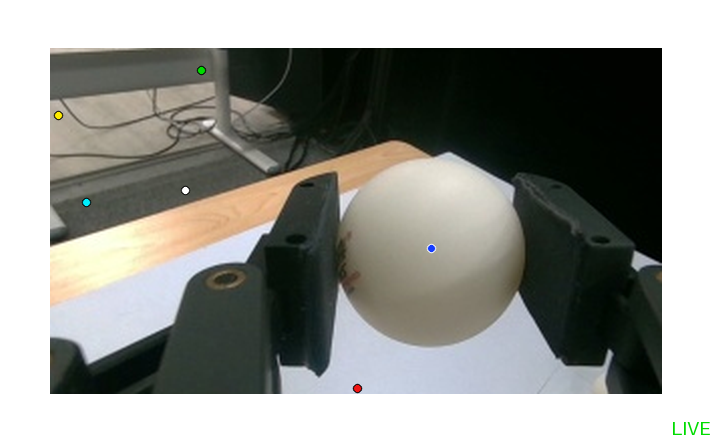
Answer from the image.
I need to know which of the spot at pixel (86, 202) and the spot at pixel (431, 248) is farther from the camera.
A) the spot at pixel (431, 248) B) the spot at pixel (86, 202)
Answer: B
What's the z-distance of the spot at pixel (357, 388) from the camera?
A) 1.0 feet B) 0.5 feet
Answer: A
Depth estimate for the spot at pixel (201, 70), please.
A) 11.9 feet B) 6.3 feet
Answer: B
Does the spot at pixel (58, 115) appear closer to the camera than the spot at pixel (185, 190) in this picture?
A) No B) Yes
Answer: A
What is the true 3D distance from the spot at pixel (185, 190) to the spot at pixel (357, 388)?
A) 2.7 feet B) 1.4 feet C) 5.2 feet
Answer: C
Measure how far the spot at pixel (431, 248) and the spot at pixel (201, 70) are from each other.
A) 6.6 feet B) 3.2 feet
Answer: A
